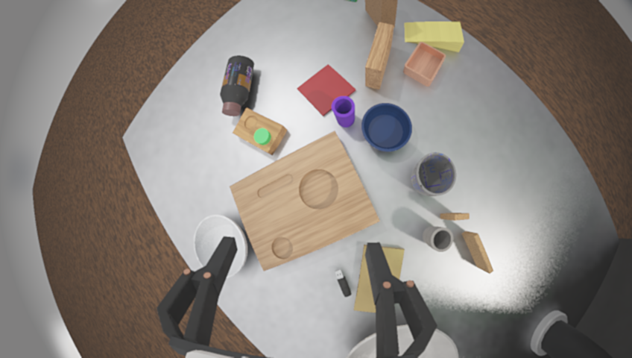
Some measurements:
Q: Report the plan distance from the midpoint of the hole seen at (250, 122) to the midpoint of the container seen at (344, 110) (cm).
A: about 14.2 cm
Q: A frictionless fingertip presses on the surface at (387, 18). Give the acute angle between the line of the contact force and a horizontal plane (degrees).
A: about 0 deg
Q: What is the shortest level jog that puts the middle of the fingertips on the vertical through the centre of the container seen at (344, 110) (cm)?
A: about 16.1 cm
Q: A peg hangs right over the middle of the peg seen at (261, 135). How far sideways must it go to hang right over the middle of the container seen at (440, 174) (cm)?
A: about 23.9 cm
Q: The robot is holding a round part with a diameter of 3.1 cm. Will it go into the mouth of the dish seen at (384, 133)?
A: yes
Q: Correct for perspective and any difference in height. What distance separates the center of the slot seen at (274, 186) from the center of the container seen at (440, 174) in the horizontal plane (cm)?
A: about 21.0 cm
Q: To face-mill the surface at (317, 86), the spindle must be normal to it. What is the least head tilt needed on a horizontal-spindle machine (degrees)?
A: about 90 deg
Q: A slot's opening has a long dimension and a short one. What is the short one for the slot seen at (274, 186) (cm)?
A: about 1.4 cm
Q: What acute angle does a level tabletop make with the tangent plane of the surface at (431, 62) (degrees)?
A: about 0 deg
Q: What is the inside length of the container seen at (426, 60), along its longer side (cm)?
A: about 6.1 cm
